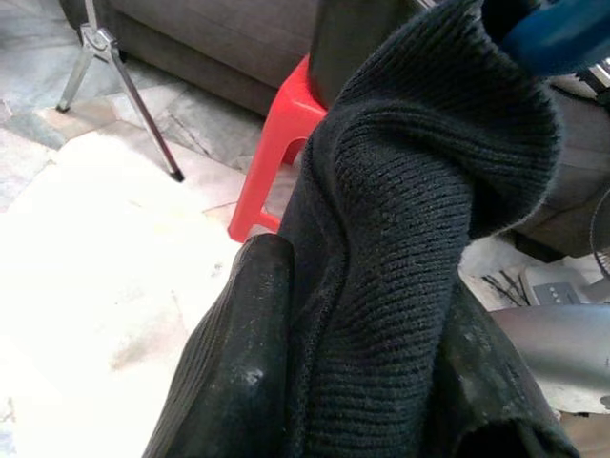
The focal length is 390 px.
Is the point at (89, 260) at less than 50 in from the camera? yes
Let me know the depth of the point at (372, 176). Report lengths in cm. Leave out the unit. 6.2
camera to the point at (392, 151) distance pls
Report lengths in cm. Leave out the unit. 6.3
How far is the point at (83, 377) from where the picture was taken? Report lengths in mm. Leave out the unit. 721
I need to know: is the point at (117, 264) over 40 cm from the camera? yes
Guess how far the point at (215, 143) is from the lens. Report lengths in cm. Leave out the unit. 113.8
